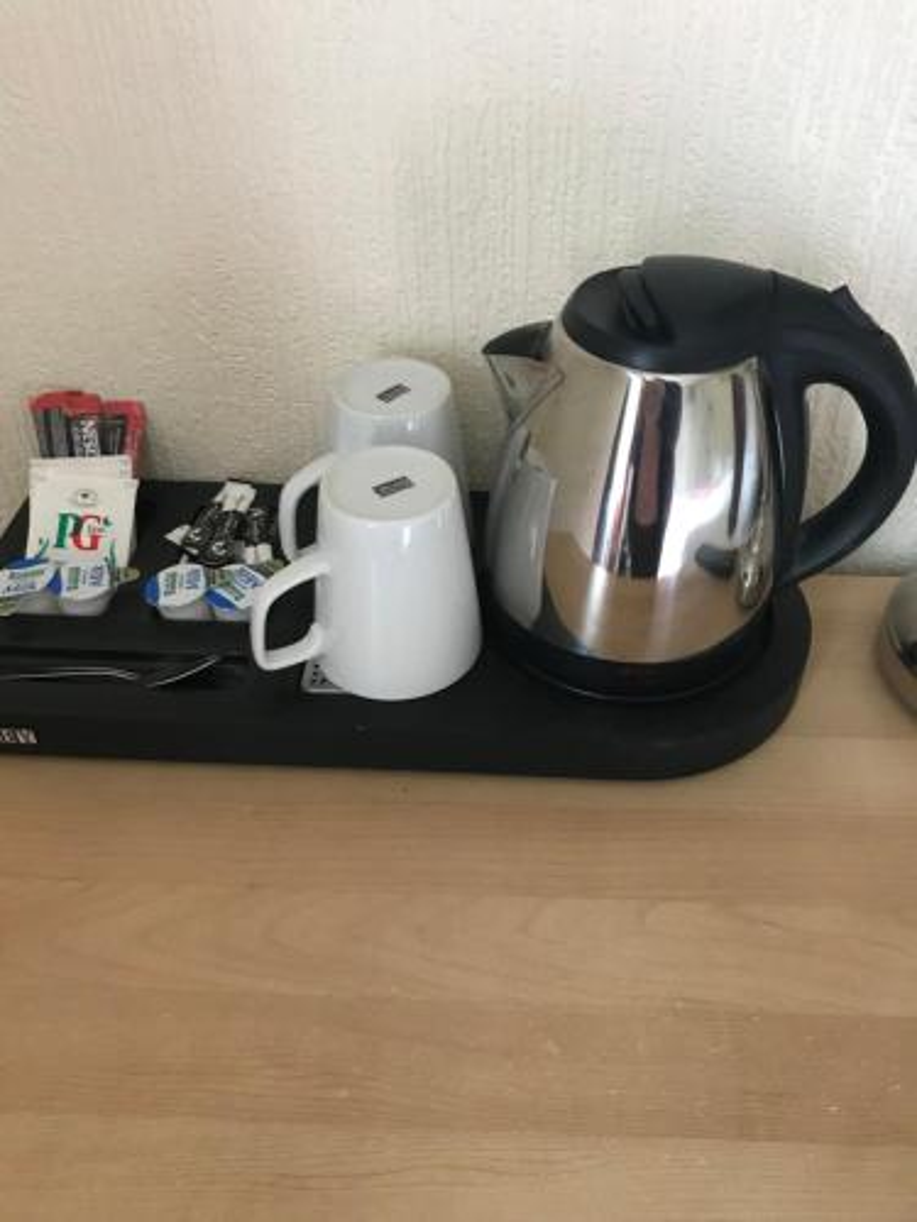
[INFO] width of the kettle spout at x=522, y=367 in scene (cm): 3.4
